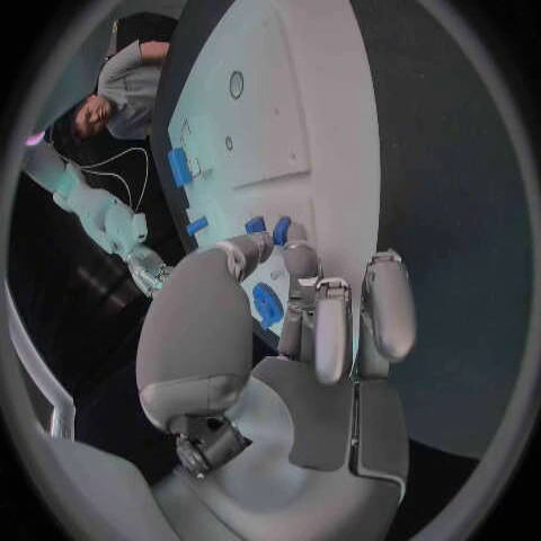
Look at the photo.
From the camera, how far is the point at (222, 184)? No need to be exact.
Measured from the camera, the point at (222, 184) is 196mm away.
Is the point at (215, 209) more than 530mm from where the picture was taken?
no
Distance of the point at (242, 157) from the lens? No need to be exact.
Looking through the camera, the point at (242, 157) is about 138mm away.
Quick sanity check: the point at (338, 166) more than 200mm out from the camera?
no
Answer this for the image: the point at (295, 106) closer to the camera than the point at (328, 212)?
yes
Estimate depth: the point at (374, 248). No need to be exact.
Seen from the camera, the point at (374, 248) lies at a depth of 100mm.
What's the spatial distance between the point at (215, 209) and the point at (242, 157)? No need to be exact.
Straight-line distance, the point at (215, 209) to the point at (242, 157): 119mm.
